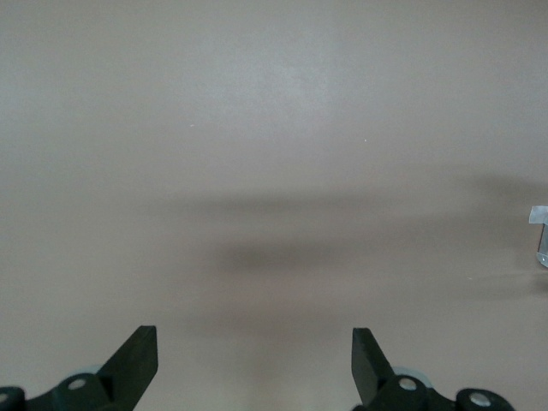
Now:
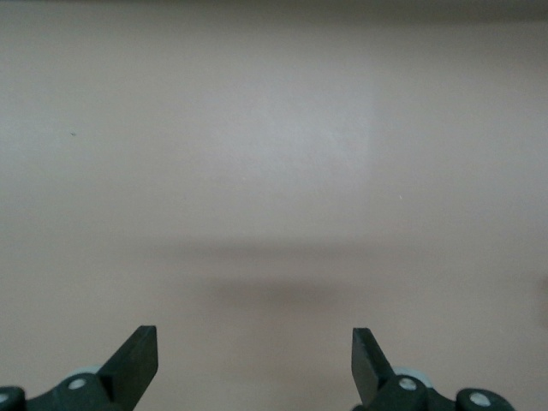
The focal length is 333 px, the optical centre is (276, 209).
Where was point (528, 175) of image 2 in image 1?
[505, 111]
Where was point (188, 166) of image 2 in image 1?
[128, 114]
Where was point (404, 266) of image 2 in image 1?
[369, 215]
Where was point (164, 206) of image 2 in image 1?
[107, 160]
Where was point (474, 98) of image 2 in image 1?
[449, 21]
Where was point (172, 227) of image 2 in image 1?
[117, 182]
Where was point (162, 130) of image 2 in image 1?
[94, 73]
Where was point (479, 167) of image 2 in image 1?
[452, 103]
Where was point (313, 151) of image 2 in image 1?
[267, 91]
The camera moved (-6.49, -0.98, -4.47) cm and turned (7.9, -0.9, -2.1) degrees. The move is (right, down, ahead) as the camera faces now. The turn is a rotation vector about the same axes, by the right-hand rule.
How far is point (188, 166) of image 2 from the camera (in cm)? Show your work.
Same point in image 1: (128, 114)
Lens distortion: small
Corrected for the turn = (128, 114) rotated by (-7.9, 0.9, 2.1) degrees = (141, 158)
Disparity in x = 141 - 188 = -47 px
Pixels from centre = 141 - 276 = -135 px
Depth = (focal length × move right - pixels from centre × move ahead) / disparity = (333 × (-6.49) - (-135) × (-4.47)) / (-47) = (-2161.17 - 603.45) / (-47) = -2764.62 / (-47) = 58.8 cm
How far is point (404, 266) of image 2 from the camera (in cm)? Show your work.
Same point in image 1: (369, 215)
Lens distortion: small
Corrected for the turn = (369, 215) rotated by (-7.9, 0.9, 2.1) degrees = (375, 265)
Disparity in x = 375 - 404 = -29 px
Pixels from centre = 375 - 276 = 99 px
Depth = (focal length × move right - pixels from centre × move ahead) / disparity = (333 × (-6.49) - 99 × (-4.47)) / (-29) = (-2161.17 - (-442.53)) / (-29) = -1718.64 / (-29) = 59.3 cm
